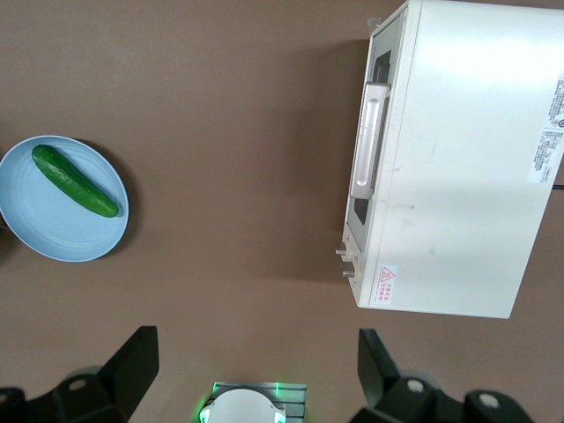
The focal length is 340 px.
<question>At what distance from the camera does pixel (326, 410) appear in inches?</question>
<answer>29.8</answer>
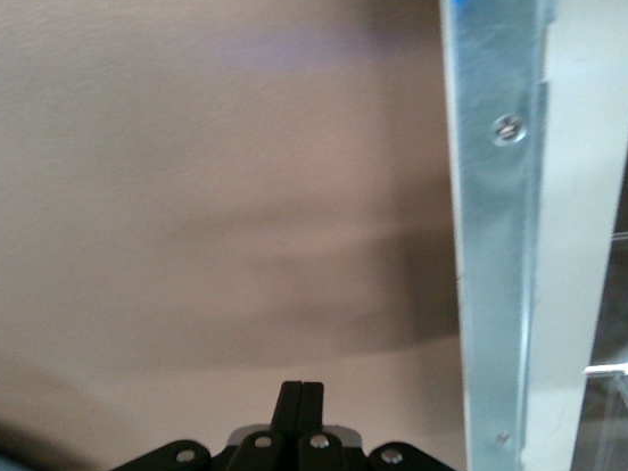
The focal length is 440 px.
<question>At what distance from the camera does pixel (254, 319) appear in inches?</question>
<answer>7.4</answer>
